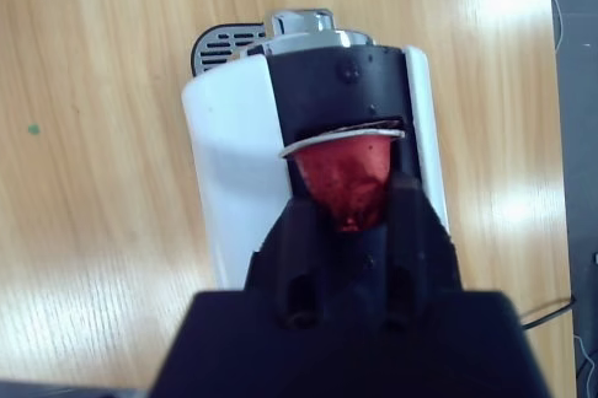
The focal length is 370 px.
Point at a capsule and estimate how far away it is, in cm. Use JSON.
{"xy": [350, 177], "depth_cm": 10.2}
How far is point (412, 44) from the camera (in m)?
0.37
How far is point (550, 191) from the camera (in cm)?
45.4
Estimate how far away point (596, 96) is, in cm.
151.3
